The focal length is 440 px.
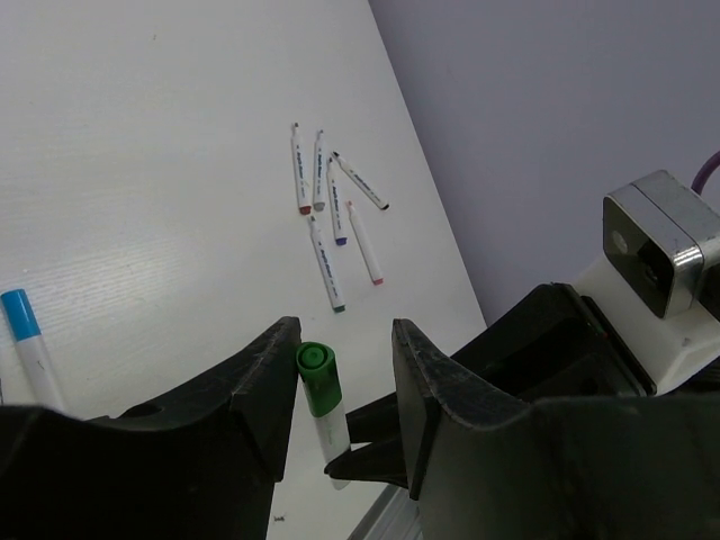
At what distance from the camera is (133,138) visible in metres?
0.350

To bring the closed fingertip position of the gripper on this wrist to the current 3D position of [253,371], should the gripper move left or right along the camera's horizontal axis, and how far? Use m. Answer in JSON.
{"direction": "left", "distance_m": 0.018}

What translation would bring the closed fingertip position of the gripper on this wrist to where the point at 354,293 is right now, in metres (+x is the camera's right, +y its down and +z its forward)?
(-0.004, 0.004, 0.375)

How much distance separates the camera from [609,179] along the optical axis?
2.196 ft

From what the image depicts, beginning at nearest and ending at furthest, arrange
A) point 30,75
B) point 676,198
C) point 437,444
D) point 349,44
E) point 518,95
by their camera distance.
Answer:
1. point 437,444
2. point 676,198
3. point 30,75
4. point 349,44
5. point 518,95

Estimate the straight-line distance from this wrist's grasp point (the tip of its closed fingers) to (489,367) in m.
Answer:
0.077

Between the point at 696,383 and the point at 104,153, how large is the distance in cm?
39.5

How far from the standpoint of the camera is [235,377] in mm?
91

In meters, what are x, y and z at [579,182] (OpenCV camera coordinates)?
(0.343, -0.148, 0.692)

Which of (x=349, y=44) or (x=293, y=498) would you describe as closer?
(x=293, y=498)

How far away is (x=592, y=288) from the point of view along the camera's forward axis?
194mm

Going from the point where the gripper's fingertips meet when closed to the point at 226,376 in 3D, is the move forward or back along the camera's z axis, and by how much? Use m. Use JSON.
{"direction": "back", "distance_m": 0.058}

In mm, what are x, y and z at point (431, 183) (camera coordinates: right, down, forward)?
(118, -160, 761)

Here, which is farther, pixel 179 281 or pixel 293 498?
pixel 293 498

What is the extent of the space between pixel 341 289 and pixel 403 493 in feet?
0.797

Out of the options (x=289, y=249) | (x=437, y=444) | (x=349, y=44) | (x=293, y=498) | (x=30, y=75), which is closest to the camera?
(x=437, y=444)

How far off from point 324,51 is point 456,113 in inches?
10.56

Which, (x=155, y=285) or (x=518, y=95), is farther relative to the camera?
(x=518, y=95)

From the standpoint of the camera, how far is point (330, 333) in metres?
0.475

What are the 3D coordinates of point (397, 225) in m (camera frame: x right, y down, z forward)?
(0.050, -0.073, 0.638)

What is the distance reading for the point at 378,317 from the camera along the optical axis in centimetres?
54.9

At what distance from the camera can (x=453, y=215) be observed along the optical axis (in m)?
0.815

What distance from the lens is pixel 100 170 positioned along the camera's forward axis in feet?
1.065

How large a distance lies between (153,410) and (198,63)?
1.427 feet

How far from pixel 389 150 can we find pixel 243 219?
0.328 meters

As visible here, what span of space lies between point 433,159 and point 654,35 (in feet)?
1.177

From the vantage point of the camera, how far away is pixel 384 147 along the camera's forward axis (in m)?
0.659
